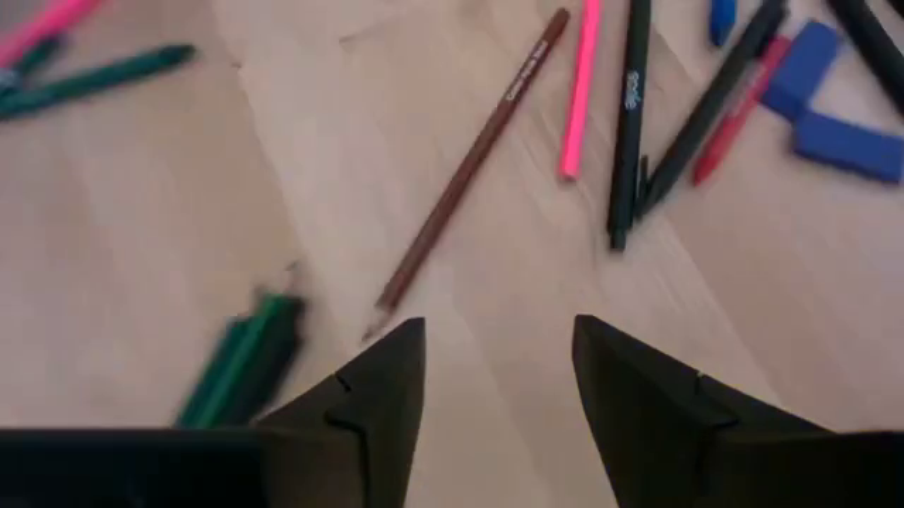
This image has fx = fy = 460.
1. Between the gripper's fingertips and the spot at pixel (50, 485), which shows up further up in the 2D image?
the gripper's fingertips
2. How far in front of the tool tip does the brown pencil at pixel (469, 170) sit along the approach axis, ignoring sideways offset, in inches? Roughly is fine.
4 in
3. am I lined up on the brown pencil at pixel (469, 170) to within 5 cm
yes
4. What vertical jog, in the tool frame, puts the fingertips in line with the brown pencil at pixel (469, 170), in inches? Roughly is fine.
up 1 in
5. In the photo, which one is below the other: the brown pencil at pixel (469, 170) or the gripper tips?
the gripper tips
